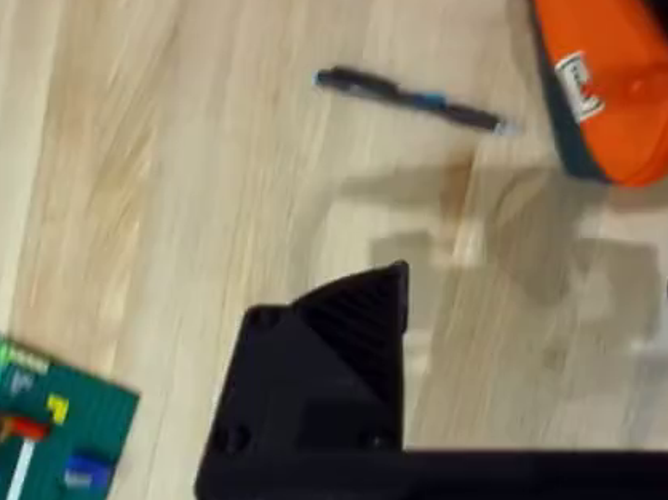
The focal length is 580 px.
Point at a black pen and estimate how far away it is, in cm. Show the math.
Pixel: (406, 98)
Edges: (317, 72), (512, 130)
Span in pixels = √((512 - 317)² + (130 - 72)²) = 203 px
True span ≈ 13.8 cm
Distance = focal length · true span / span in pixels = 580 · 13.8 / 203 = 39.4 cm
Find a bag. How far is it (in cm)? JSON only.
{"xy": [622, 69], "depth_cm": 31.2}
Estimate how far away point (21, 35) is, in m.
0.433
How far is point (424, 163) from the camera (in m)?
0.400
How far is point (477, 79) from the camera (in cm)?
39.3
